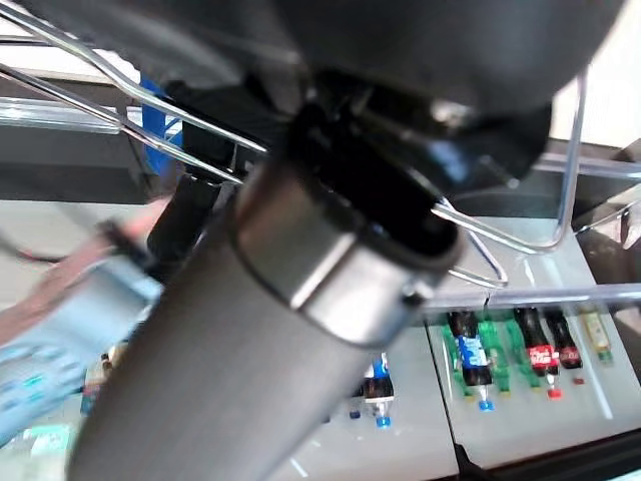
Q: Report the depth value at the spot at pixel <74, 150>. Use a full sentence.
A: The camera sees the spot at pixel <74, 150> at a depth of 665 millimeters.
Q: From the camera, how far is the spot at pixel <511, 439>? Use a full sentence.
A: From the viewpoint of this photo, the spot at pixel <511, 439> is 853 millimeters away.
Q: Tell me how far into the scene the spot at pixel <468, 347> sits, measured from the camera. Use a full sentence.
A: The range from the camera to the spot at pixel <468, 347> is 690 millimeters.
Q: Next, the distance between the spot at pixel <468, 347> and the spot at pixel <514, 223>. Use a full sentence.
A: From the spot at pixel <468, 347> to the spot at pixel <514, 223> it is 727 millimeters.
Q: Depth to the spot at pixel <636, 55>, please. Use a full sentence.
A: The range from the camera to the spot at pixel <636, 55> is 724 millimeters.
